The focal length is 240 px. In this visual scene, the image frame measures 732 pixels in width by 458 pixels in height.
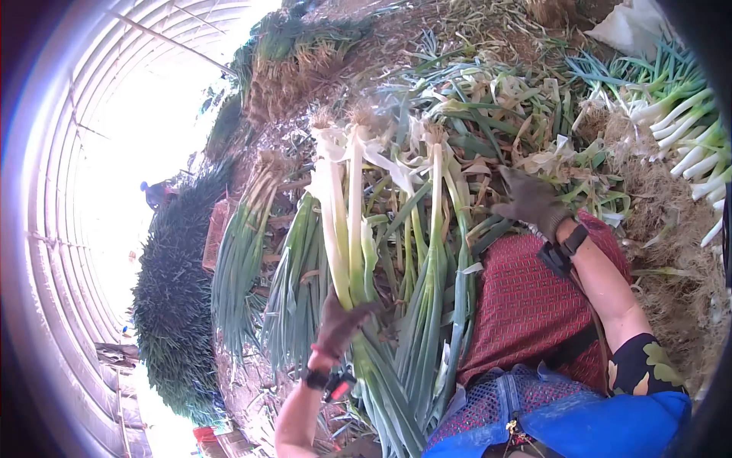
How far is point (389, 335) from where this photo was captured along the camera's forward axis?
604mm

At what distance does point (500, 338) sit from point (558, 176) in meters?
0.53

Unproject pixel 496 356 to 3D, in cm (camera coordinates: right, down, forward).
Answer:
(21.5, 22.8, 36.3)

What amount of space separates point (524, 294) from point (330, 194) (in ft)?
1.37

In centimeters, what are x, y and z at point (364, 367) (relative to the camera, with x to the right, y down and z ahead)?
(-3.3, 23.5, 37.3)

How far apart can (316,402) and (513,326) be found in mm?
379

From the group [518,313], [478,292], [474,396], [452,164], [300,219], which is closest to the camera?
[474,396]

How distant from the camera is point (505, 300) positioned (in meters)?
0.40

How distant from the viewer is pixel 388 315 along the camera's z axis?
63.2 cm

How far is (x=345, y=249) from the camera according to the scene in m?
0.42

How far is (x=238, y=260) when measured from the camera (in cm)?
94.4

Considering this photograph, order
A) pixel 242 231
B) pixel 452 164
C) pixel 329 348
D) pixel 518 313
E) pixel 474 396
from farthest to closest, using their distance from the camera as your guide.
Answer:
pixel 242 231 > pixel 452 164 > pixel 518 313 > pixel 329 348 > pixel 474 396

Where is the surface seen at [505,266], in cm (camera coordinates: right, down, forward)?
(24.3, 6.1, 41.9)

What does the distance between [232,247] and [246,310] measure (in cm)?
30.6

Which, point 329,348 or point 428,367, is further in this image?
point 428,367

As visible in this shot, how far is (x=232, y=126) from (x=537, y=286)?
12.025 feet

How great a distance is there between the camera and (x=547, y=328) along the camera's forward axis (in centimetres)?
32.4

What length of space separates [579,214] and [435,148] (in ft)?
1.43

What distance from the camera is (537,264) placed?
0.38 meters

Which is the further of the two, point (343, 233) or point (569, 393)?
point (343, 233)

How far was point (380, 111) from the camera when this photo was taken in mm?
1037

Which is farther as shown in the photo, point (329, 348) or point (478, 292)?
point (478, 292)

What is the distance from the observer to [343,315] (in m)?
0.37
